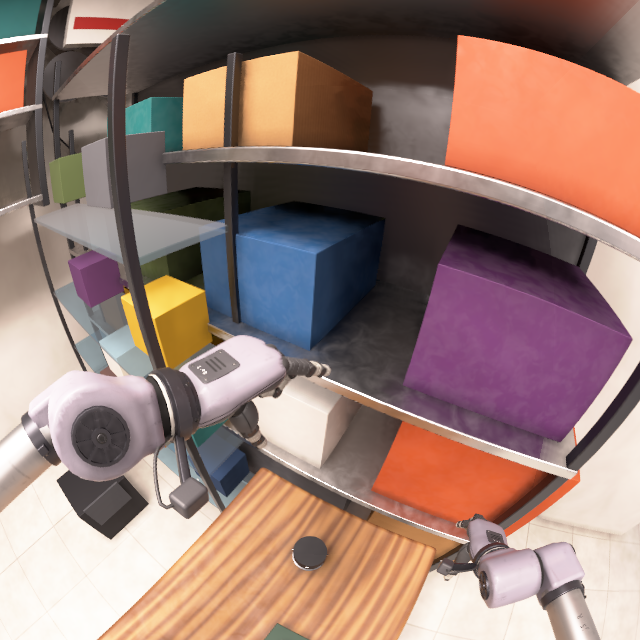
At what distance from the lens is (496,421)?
20.76 inches

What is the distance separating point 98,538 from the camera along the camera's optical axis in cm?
100.1

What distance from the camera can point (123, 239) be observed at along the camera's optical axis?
40.4 cm

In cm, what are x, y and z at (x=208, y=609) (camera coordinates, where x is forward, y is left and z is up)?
(41.0, 25.1, -65.1)

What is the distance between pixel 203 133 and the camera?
57.8 centimetres

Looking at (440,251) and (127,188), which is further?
(440,251)

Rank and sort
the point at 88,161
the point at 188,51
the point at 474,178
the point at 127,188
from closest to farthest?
the point at 474,178, the point at 127,188, the point at 88,161, the point at 188,51

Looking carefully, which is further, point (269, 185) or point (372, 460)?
point (269, 185)

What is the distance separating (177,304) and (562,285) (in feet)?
2.787

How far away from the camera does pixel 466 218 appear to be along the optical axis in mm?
807

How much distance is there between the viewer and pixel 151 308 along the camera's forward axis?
0.626 m

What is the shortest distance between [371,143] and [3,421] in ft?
9.305

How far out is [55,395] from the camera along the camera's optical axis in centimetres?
14.7

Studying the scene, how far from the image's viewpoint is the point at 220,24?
0.549 metres

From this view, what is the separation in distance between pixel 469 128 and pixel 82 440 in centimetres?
54.5

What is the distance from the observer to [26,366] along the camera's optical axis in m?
1.375

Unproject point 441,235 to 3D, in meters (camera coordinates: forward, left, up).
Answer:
(0.874, -0.388, 0.270)

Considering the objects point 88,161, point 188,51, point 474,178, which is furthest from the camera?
point 188,51

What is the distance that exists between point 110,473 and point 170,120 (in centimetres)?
93.3

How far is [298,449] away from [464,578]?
1.256m

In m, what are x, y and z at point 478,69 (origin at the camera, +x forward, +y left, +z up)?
(0.275, -0.225, 0.356)

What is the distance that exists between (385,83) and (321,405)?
38.80 inches

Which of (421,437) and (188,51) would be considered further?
(188,51)
